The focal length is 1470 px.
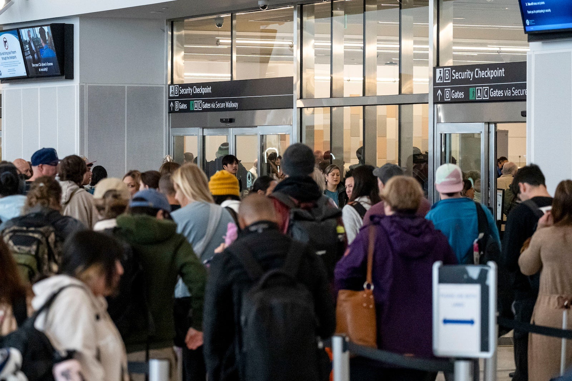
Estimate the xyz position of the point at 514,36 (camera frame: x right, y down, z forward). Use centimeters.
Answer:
(316, -214, 2031)

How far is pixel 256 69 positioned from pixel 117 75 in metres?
3.13

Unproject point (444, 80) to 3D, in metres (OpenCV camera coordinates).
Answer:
(2.30, -1.58, 21.22)

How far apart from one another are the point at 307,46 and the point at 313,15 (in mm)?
531

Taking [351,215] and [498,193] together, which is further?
[498,193]

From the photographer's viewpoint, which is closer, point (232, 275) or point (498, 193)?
point (232, 275)

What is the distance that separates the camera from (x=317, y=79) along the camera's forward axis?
2494cm

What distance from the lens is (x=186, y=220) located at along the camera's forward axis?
8.75 meters

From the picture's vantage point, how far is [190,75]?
29.0 metres

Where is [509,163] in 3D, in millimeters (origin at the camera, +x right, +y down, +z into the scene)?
(3051, -363, 19984)

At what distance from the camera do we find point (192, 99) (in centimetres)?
2828

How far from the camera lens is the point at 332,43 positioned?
24562 mm

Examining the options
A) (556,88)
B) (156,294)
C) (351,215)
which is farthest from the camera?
(556,88)

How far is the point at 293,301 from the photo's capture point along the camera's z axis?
585 cm

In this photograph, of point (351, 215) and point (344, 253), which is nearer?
point (344, 253)

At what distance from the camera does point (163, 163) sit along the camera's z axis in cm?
1266

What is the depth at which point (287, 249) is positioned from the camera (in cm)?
613

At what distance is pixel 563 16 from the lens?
15.3m

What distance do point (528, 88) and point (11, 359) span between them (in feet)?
40.0

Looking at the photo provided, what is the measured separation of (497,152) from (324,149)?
4867 mm

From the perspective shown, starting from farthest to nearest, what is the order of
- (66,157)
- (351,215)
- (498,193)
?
(498,193), (66,157), (351,215)

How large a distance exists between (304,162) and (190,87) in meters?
20.3

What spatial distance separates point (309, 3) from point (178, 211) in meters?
16.4
